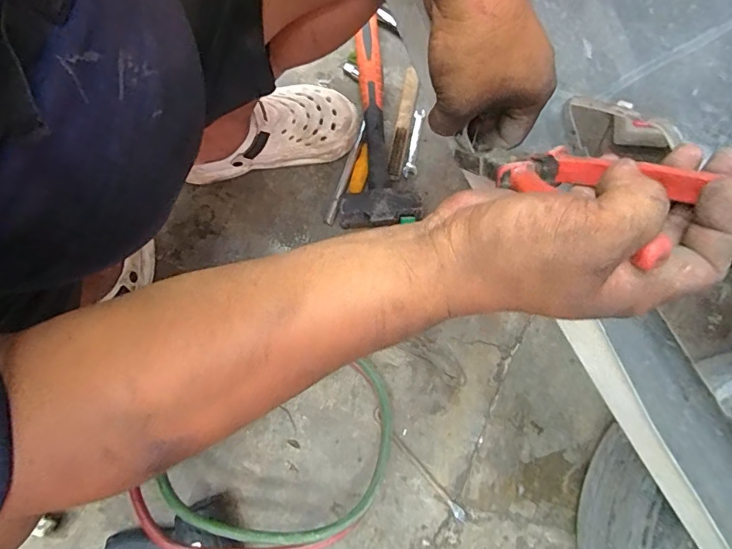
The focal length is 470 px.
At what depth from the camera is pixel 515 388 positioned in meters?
0.699

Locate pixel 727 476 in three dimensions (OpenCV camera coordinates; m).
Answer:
(0.356, 0.199, 0.460)

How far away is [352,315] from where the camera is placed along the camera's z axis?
22.7 cm

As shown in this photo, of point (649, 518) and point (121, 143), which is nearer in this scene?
point (121, 143)

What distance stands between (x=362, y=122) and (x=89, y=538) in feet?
2.389

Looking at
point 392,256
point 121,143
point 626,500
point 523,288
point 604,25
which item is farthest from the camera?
point 626,500

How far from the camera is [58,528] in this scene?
0.659m

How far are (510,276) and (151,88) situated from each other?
25.3 centimetres

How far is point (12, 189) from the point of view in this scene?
0.808 ft

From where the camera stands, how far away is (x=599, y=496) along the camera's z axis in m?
0.585

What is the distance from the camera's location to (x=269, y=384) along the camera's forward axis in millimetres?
235

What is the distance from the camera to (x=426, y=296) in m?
0.226

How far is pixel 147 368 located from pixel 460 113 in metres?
0.251

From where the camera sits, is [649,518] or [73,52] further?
[649,518]

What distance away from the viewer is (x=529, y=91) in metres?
0.310

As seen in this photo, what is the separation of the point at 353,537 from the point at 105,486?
52.1 cm

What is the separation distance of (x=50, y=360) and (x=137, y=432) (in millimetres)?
56

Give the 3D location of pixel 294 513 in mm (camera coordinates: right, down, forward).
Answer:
(-101, 340, 662)

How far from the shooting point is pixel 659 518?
1.646ft

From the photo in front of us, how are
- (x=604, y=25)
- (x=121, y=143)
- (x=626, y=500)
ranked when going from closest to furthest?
(x=121, y=143)
(x=604, y=25)
(x=626, y=500)

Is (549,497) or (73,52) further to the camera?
(549,497)

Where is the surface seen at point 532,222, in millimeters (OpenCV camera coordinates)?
(71, -22, 199)

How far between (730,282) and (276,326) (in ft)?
2.604
